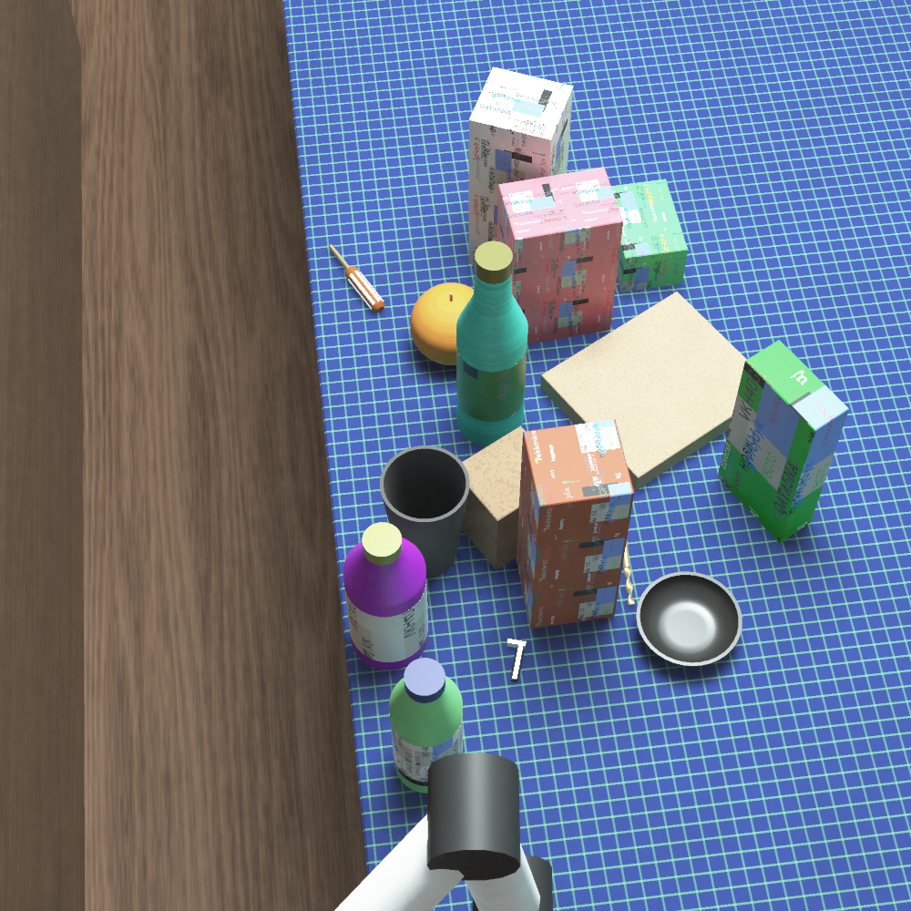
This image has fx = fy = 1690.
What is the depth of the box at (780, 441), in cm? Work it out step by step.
Physical size ≈ 9.3 cm
Edges: (729, 424), (831, 458)
Apparent size = sqrt((831 - 729)^2 + (458 - 424)^2) = 108 px
Distance = focal length * physical size / apparent size = 1690 * 9.3 / 108 = 145.5 cm
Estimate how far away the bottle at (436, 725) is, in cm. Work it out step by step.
Physical size ≈ 5.3 cm
Edges: (391, 725), (462, 725)
Apparent size = 462 - 391 = 71 px
Distance = focal length * physical size / apparent size = 1690 * 5.3 / 71 = 126.2 cm
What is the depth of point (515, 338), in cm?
139.5
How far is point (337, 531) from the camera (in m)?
1.466
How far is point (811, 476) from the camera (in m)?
1.382
